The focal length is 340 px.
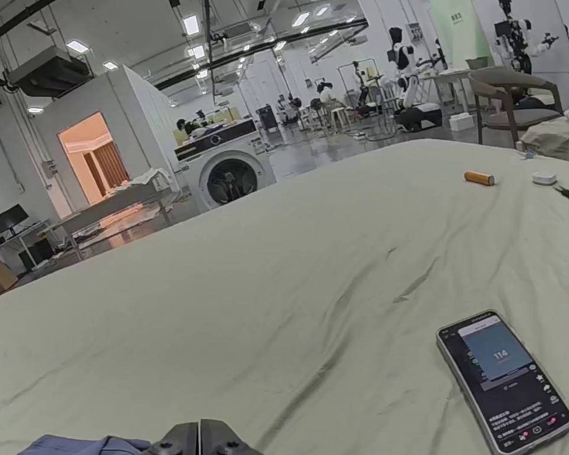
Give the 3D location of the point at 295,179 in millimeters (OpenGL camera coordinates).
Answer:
(43, 176, -1236)

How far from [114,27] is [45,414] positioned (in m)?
9.672

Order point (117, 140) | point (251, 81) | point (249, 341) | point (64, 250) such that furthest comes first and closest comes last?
1. point (251, 81)
2. point (117, 140)
3. point (64, 250)
4. point (249, 341)

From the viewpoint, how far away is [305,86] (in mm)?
8085

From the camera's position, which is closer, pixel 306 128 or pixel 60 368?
pixel 60 368

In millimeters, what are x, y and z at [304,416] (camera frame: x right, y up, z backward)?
(25, -168, -274)

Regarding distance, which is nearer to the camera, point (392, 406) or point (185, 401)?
point (392, 406)

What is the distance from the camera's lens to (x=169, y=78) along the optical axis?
7877 mm

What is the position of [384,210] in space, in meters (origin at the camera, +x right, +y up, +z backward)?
(0.205, 0.038, -0.683)

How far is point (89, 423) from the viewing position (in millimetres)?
311

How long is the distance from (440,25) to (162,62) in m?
6.514

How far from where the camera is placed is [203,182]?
2.303m

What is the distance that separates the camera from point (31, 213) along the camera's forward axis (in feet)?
18.676

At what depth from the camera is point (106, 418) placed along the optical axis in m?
0.318

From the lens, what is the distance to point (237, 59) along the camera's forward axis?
7.744 meters

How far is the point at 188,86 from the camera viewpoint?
7.859m

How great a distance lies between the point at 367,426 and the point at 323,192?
74.2 cm

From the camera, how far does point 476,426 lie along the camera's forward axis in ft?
0.689

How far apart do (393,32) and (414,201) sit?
507.5 cm

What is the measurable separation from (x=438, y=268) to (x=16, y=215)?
689.3cm

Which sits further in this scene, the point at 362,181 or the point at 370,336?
the point at 362,181

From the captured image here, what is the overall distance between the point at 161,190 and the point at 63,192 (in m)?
5.677

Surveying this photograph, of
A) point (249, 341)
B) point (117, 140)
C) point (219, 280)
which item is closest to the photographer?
point (249, 341)
